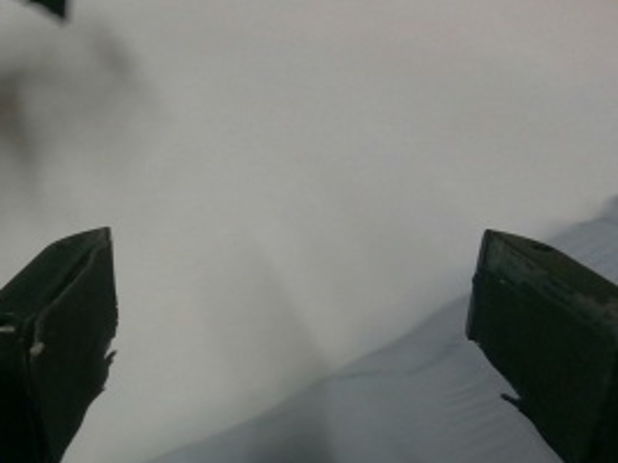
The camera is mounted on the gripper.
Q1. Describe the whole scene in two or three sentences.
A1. A smooth, whitish surface fills most of the view, with a blurry dark shadow at the upper left. A grey-blue piece of fabric runs diagonally across the lower right. Two dark, worn-looking gripper fingers reach in from the left and right edges, with nothing held between them.

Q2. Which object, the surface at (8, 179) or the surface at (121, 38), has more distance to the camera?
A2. surface at (121, 38)

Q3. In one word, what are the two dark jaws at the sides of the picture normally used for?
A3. Gripping

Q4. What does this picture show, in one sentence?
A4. Two dark gripper fingers are held open over a pale, plain surface with a grey-blue cloth at the lower right.

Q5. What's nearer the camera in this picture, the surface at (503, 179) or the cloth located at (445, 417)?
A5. cloth located at (445, 417)

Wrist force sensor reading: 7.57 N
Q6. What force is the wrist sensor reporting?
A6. 7.57 N

